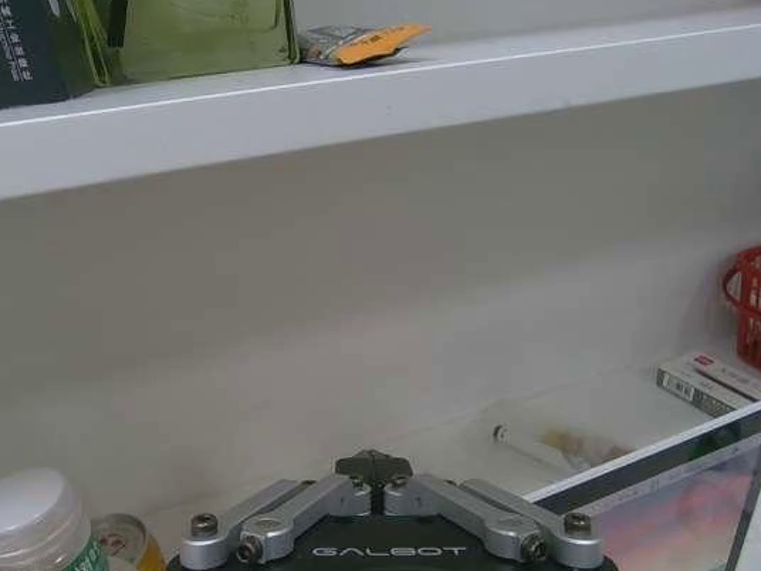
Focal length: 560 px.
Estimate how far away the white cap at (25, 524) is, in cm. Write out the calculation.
Physical span ~ 3.8 cm
Edges: (11, 476), (37, 560)
Span in the image = sqrt((37 - 11)**2 + (560 - 476)**2) = 88 px
Distance from the camera = focal length * physical span / span in the image = 560 * 3.8 / 88 = 24.2 cm
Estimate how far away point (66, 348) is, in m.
0.412
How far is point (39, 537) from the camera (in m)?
0.225
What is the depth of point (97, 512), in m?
0.479
